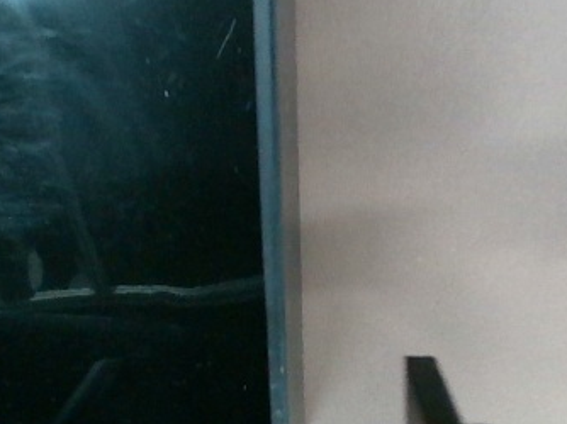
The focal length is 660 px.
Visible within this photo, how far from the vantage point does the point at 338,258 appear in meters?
0.244

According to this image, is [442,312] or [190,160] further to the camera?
[442,312]

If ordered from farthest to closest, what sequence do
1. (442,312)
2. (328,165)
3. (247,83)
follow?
1. (442,312)
2. (328,165)
3. (247,83)

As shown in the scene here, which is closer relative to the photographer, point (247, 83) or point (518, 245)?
point (247, 83)

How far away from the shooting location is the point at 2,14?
0.649 ft

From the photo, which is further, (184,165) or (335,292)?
(335,292)

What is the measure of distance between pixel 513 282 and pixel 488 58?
0.085m

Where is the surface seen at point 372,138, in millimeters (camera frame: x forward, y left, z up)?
(222, -30, 25)

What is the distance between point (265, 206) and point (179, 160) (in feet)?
0.332

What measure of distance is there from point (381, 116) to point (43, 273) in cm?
13.4

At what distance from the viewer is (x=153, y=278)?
0.789 feet

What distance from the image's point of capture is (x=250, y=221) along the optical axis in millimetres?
224

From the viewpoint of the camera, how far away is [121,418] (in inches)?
6.02

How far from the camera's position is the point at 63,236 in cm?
23.6

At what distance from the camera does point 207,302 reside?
0.791 ft

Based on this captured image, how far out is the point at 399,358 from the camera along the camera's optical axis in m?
0.260

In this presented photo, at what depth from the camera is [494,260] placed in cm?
23.7

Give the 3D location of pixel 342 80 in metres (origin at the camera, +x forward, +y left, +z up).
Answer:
(0.214, -0.019, 0.044)

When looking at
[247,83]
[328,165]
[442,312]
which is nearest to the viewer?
[247,83]

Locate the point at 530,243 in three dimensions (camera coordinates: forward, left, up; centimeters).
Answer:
(23.2, -8.8, -1.1)

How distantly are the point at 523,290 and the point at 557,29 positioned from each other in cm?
9.6

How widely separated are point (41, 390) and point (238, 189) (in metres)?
0.120

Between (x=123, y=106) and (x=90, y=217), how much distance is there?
45mm
